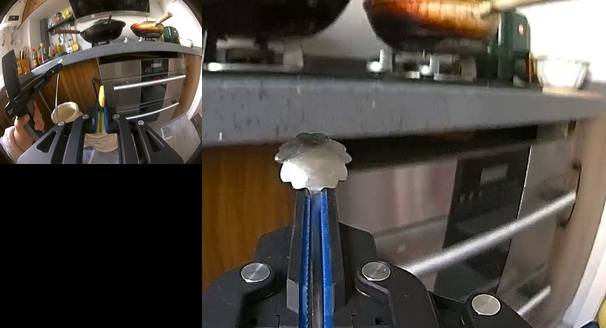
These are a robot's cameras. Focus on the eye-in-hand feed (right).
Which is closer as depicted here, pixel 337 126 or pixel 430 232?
pixel 337 126

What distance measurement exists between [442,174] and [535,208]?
0.30 meters

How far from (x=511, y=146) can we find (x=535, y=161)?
3.14 inches

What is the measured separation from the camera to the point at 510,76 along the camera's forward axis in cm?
110.5

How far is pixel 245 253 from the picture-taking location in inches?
11.16

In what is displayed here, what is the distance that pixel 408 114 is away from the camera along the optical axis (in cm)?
32.6

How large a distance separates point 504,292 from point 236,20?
2.187ft

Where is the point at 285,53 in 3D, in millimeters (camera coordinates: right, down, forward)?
(-181, -172, 510)

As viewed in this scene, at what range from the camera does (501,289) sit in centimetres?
63.7

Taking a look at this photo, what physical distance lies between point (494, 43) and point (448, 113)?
0.82m

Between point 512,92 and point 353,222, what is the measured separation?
253 mm

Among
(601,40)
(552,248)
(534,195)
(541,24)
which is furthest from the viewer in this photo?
(541,24)

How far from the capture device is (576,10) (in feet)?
3.33

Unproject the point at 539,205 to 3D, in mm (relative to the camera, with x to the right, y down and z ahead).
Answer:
(262, 83, 641)

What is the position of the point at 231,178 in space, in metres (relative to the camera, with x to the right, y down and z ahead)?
(-0.136, 0.014, 0.259)

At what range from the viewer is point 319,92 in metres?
0.26

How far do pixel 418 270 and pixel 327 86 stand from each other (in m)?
0.22

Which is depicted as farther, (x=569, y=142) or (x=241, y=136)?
(x=569, y=142)

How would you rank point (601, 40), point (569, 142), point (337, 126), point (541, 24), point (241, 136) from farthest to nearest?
point (541, 24), point (601, 40), point (569, 142), point (337, 126), point (241, 136)

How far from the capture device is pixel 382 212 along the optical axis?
0.38 metres

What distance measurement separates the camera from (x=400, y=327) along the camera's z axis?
0.07 meters

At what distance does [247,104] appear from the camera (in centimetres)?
22.6
